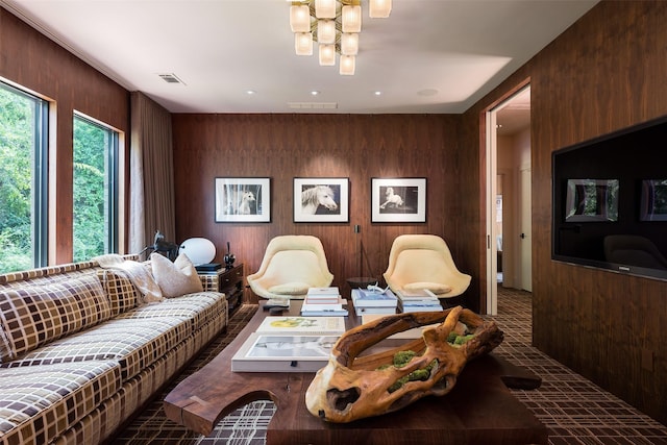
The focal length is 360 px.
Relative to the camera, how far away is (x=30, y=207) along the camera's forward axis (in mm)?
2764

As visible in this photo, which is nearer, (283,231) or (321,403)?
(321,403)

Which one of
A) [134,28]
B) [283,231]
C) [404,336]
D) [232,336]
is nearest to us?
[404,336]

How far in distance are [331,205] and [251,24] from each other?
2.53 m

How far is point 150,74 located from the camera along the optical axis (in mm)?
3508

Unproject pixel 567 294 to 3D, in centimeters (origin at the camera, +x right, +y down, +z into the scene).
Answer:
(176, 54, 269)

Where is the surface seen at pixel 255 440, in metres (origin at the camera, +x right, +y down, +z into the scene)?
(-0.40, 1.12, 1.84)

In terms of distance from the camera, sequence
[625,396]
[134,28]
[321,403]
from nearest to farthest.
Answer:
[321,403], [625,396], [134,28]

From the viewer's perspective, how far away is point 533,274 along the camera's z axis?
124 inches

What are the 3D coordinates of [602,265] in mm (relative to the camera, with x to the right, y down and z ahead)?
(1707, 271, 2271)

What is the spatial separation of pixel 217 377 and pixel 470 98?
4.08 meters

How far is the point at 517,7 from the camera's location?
243 cm

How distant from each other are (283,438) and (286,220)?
3.91 meters

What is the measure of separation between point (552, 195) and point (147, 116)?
4174mm

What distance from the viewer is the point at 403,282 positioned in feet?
13.8

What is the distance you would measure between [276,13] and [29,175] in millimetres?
2250

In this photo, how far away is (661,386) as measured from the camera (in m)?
1.95

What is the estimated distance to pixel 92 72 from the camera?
3344mm

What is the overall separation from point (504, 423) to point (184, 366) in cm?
225

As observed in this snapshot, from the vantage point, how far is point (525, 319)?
4047 mm

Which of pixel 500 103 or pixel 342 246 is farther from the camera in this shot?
pixel 342 246

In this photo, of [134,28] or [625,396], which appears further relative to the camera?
[134,28]

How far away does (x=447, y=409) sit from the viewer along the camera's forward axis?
3.49 feet
